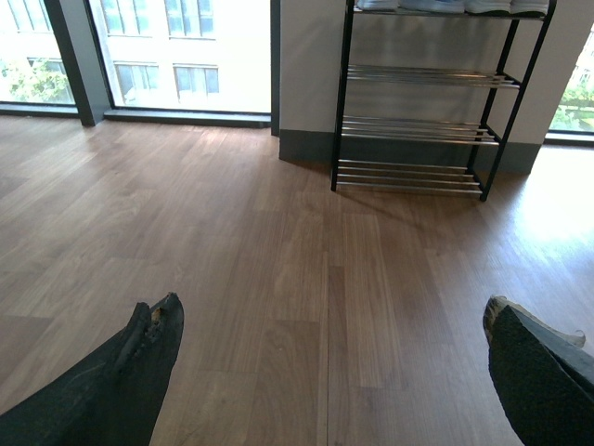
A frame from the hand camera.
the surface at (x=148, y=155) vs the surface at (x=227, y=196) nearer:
surface at (x=227, y=196)
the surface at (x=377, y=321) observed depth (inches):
29
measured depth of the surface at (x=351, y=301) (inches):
30
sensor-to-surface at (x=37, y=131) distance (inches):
63
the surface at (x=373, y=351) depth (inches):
26
